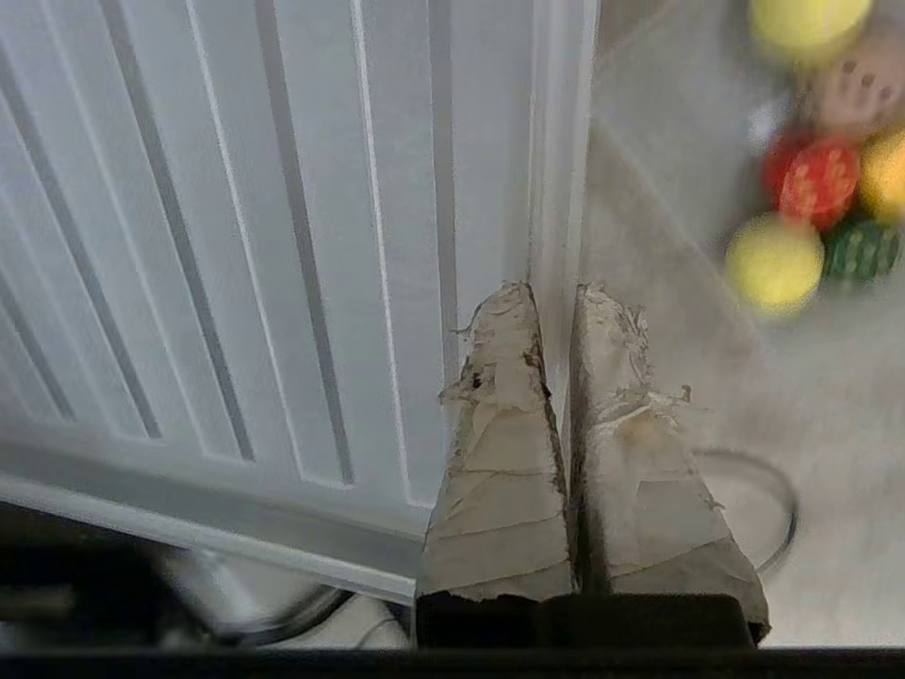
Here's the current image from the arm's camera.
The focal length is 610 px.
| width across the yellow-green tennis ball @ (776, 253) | 6 centimetres |
